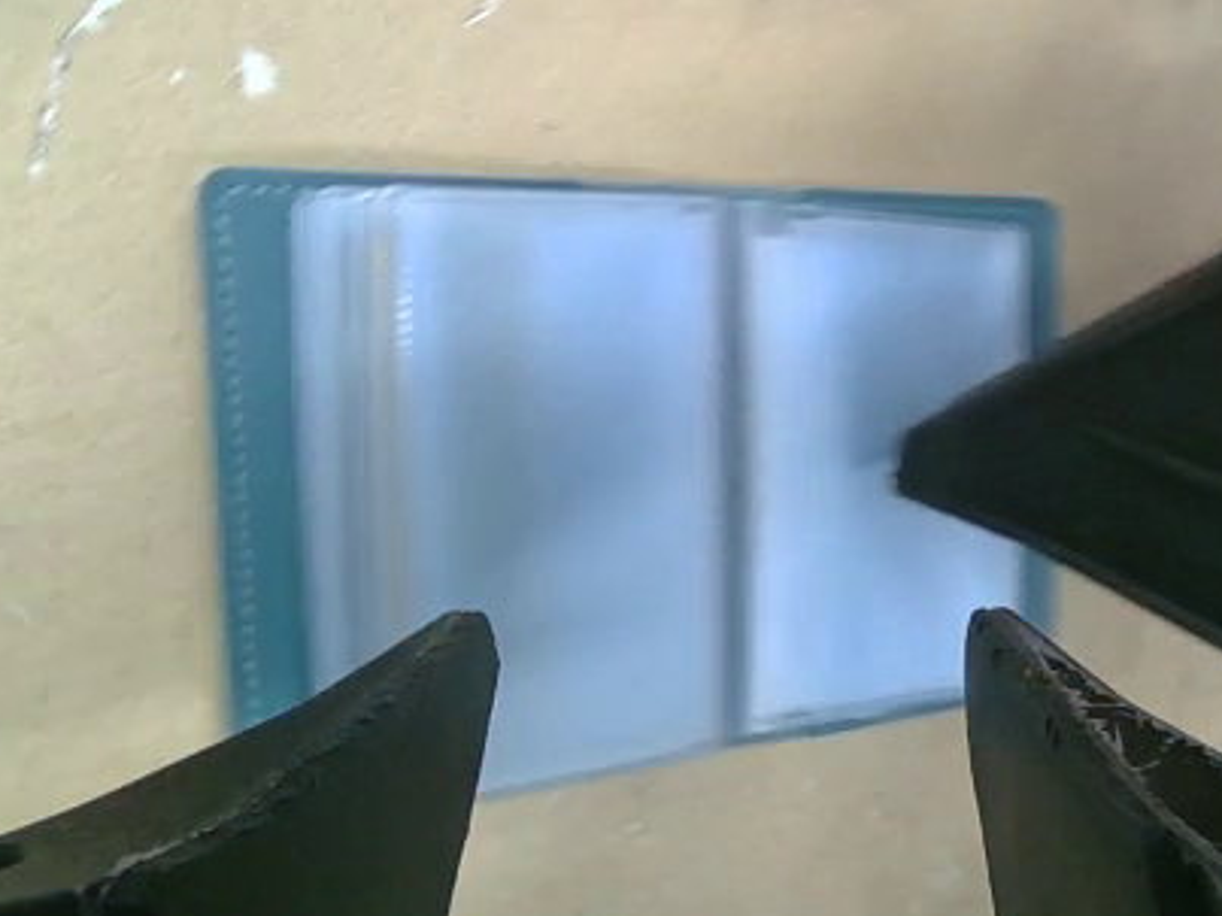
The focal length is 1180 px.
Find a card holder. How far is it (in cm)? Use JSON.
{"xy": [598, 414], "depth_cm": 20.6}
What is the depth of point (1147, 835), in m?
0.079
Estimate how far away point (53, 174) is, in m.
0.169
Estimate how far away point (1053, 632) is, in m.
0.258
